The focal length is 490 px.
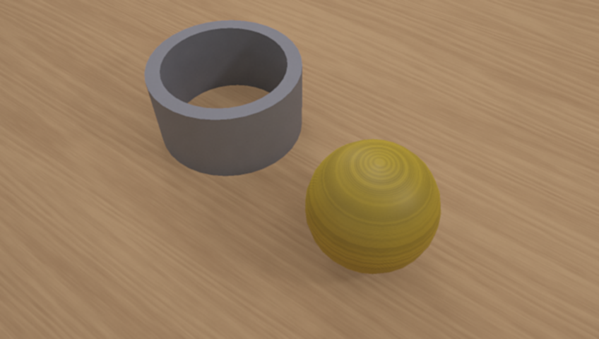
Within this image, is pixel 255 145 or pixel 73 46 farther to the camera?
pixel 73 46

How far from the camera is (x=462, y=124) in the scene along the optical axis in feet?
1.08

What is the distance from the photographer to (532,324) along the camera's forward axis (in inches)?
9.49

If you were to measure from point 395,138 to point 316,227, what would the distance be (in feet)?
0.38

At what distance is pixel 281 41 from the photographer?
310 mm

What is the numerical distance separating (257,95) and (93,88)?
0.12 meters

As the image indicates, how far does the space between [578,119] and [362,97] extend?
0.478 ft

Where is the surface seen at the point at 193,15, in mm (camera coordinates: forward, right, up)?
(413, -89, 129)

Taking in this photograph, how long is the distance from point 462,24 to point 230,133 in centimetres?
23.8

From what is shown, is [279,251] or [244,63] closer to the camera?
[279,251]

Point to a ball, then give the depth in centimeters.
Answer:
[373,206], 21.3 centimeters

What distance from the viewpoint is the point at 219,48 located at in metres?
0.33

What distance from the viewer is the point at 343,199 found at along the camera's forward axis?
8.55 inches

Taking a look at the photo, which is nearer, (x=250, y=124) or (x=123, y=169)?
(x=250, y=124)

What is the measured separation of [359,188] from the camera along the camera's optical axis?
0.707 feet

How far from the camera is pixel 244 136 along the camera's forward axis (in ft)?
0.91

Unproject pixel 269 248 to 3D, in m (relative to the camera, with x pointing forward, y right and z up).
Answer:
(0.269, -0.016, -0.043)

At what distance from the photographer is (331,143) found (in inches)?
12.56
